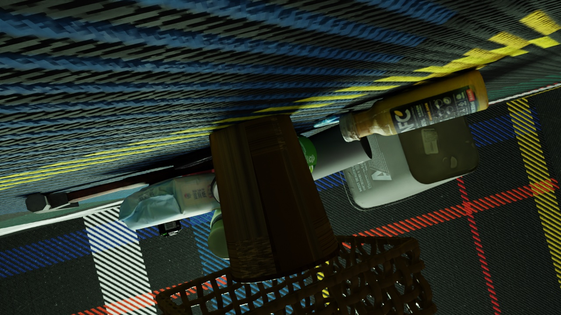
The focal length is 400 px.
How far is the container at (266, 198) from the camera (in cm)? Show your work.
Opposite edges: (247, 121), (289, 275)
Real size ≈ 19.0 cm
Apparent size = √((289 − 247)² + (275 − 121)²) = 160 px
Depth = focal length × real size / apparent size = 400 × 19.0 / 160 = 47.5 cm
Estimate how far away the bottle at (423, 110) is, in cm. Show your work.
Opposite edges: (341, 134), (485, 87)
Real size ≈ 20.4 cm
Apparent size = √((485 − 341)² + (134 − 87)²) = 151 px
Depth = focal length × real size / apparent size = 400 × 20.4 / 151 = 54.0 cm
